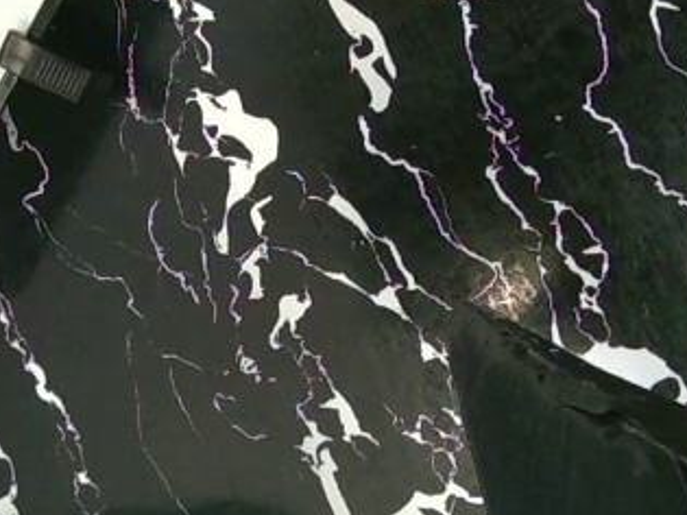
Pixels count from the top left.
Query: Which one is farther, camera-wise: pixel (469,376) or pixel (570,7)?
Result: pixel (570,7)
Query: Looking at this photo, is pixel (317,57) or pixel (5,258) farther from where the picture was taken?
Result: pixel (5,258)
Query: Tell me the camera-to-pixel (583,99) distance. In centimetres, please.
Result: 25.3
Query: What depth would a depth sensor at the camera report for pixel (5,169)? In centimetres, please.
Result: 32.6
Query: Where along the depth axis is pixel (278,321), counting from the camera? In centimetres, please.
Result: 29.2
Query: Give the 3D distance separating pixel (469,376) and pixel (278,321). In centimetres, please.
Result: 15.5
